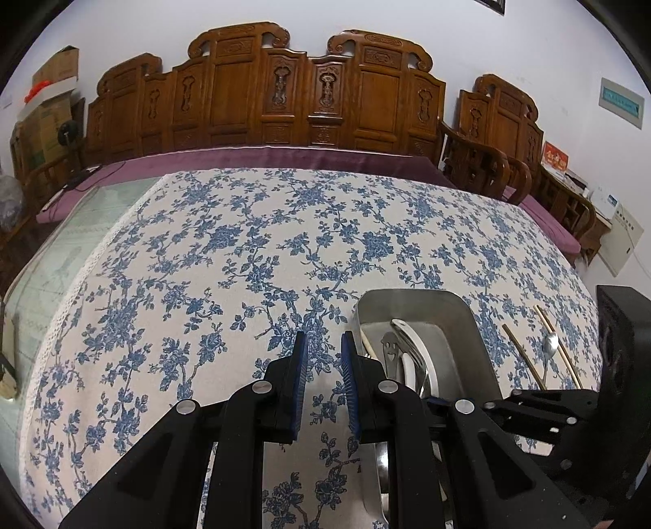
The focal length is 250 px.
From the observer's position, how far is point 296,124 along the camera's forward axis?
1.010 m

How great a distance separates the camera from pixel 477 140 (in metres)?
1.047

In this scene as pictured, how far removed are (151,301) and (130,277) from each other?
0.067 m

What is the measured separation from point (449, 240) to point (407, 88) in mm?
1016

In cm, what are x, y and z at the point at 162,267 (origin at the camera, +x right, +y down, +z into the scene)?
(-22.6, -1.3, 29.6)

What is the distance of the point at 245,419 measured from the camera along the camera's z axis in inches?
2.49

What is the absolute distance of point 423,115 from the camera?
0.991 metres

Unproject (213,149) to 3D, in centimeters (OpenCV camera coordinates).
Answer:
(-52.2, -59.5, 97.7)

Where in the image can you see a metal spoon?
[550,346]

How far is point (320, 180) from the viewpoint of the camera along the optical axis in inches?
20.21

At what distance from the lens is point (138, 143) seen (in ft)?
3.104

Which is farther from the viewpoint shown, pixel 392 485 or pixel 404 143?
pixel 404 143

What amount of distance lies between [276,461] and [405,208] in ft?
1.521

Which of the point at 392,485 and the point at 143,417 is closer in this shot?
the point at 392,485

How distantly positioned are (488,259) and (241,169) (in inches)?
21.92

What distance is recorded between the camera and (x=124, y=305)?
242mm

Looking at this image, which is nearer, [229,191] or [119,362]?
[119,362]

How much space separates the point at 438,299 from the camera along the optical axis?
0.801 feet
